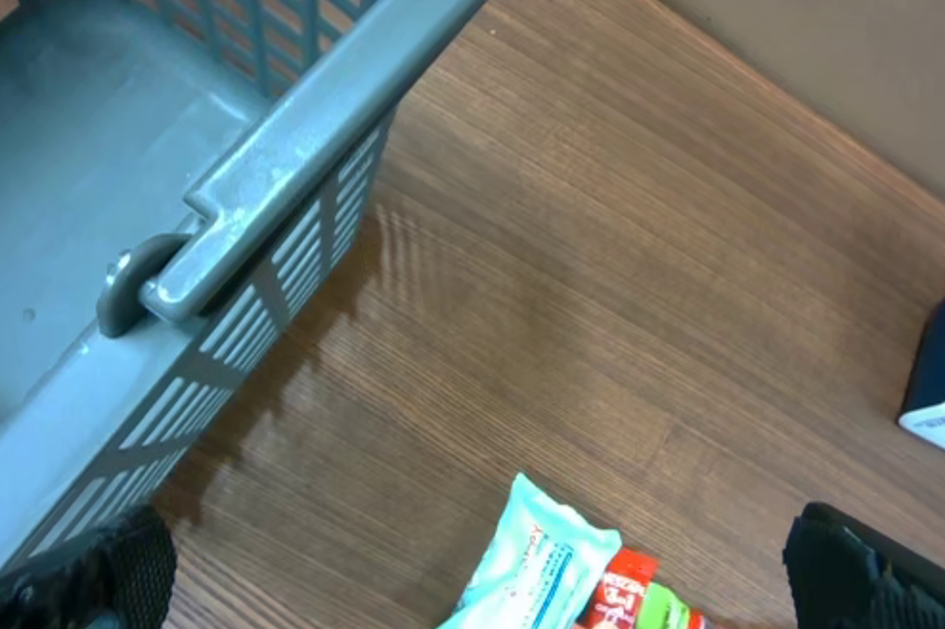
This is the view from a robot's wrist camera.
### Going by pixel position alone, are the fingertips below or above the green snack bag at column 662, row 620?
Above

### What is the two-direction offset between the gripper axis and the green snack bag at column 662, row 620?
0.110 meters to the right, 0.260 meters down

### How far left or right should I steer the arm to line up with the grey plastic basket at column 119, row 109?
0.219 meters to the left

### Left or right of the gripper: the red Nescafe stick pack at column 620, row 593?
Right

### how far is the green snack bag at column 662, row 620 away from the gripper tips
0.340 meters

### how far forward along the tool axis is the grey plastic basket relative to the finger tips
0.317 meters

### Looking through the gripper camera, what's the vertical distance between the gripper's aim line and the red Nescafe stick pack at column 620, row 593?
0.247 meters down

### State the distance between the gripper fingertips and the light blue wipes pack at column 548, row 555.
0.292 meters

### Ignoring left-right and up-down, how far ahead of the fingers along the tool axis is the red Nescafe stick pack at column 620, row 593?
0.196 meters

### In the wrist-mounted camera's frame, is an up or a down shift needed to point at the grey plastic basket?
Up

